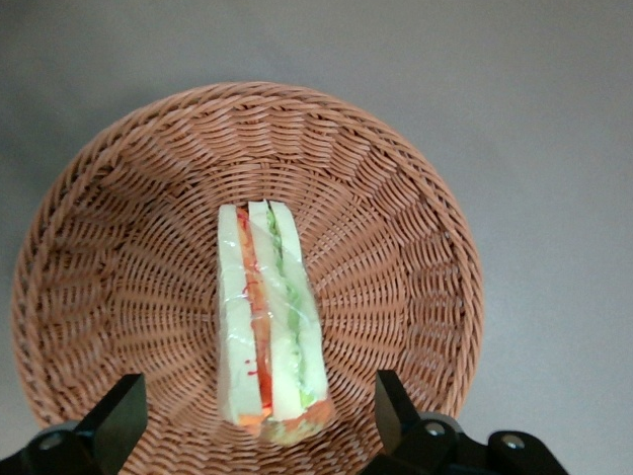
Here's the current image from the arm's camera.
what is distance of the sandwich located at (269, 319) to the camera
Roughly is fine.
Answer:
20cm.
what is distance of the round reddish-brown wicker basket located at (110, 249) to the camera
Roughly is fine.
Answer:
27cm.
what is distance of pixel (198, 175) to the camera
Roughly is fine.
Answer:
28cm.
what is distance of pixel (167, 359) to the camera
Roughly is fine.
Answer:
28cm.
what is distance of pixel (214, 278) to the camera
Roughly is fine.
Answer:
28cm.
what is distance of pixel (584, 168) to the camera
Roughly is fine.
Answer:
31cm.
